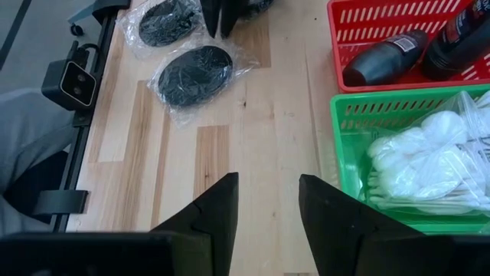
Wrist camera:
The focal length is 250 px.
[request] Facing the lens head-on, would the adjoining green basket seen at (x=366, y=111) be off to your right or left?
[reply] left
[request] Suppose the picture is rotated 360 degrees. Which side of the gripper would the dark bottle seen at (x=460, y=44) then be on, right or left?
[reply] right
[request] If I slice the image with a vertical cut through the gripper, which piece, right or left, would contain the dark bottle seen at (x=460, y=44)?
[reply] right
